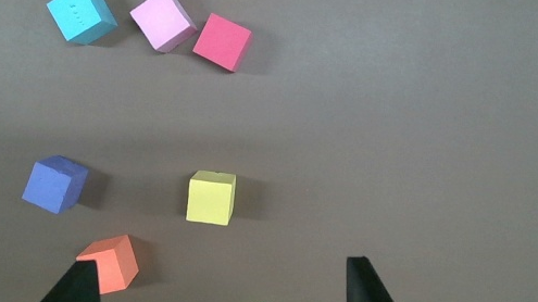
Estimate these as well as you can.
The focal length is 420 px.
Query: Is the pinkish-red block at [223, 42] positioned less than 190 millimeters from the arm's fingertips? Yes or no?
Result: No.
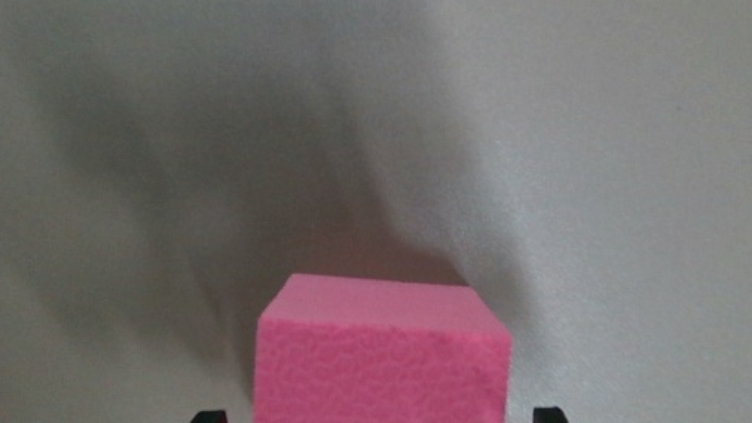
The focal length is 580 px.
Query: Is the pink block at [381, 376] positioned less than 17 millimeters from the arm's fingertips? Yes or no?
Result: No.
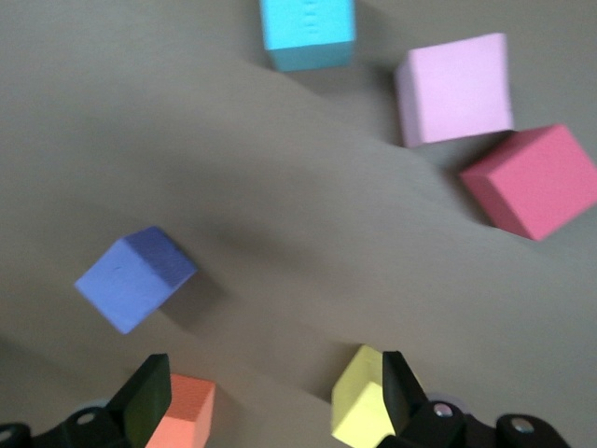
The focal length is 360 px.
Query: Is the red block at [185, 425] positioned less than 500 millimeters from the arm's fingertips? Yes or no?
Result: Yes.
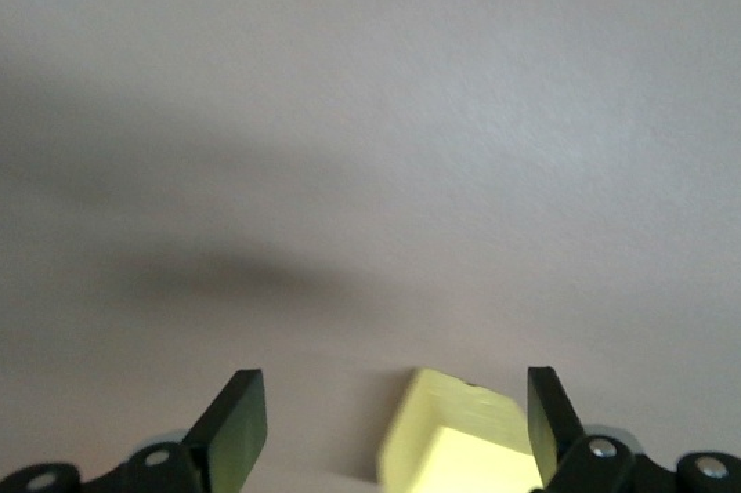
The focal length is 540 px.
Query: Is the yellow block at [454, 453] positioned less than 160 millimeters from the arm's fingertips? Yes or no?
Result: Yes.
